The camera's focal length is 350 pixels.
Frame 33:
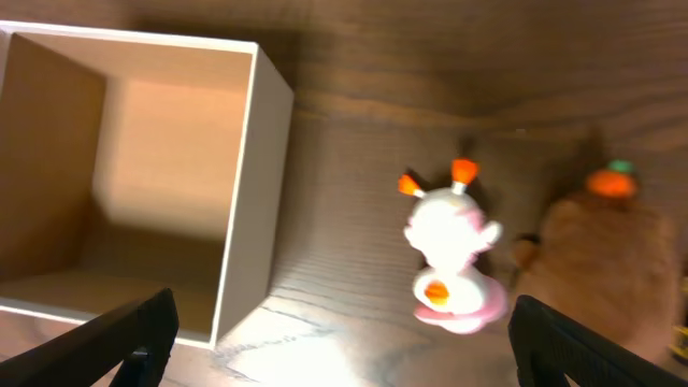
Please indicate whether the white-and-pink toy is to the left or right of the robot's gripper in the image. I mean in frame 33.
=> right
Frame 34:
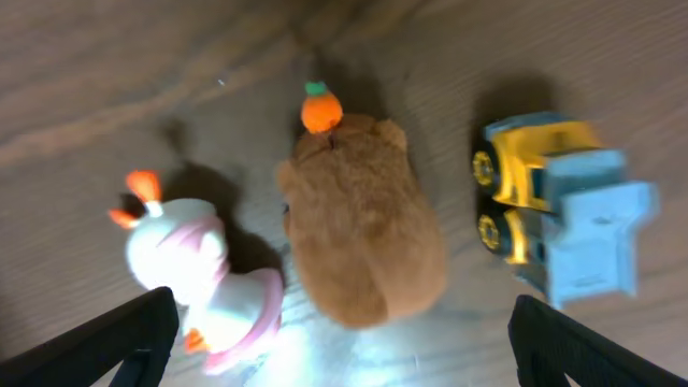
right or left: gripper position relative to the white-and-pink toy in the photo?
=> right
